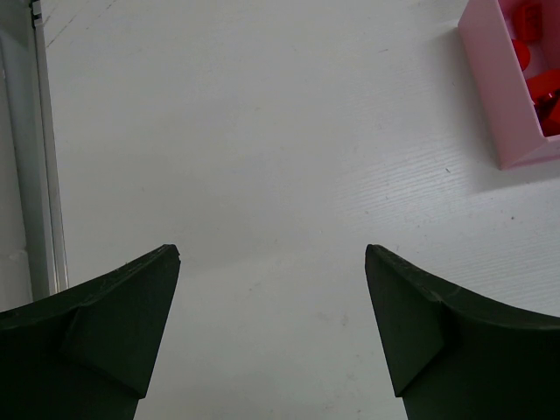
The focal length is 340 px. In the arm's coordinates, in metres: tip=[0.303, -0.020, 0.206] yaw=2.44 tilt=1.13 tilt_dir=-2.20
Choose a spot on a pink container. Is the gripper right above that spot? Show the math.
Pink container: pixel (486, 31)
Going straight down, the gripper lands at: (306, 276)
Gap right in the picture ≈ 0.175 m
Gap up in the picture ≈ 0.215 m
Picture right, in the arm's axes = (cos(yaw), sin(yaw)) = (cos(2.44), sin(2.44)) = (-0.764, 0.645)
Picture up, in the arm's axes = (-sin(yaw), cos(yaw)) = (-0.645, -0.764)
Move = gap right × picture right + gap up × picture up = 0.175 × (-0.764, 0.645) + 0.215 × (-0.645, -0.764) = (-0.272, -0.051) m
New position = tip + move = (0.303, -0.020) + (-0.272, -0.051) = (0.031, -0.071) m
Distance to move = √((-0.272)² + (-0.051)²) = 0.277 m
Lined up (within 0.02 m)? 0.277 ≥ 0.02, so no
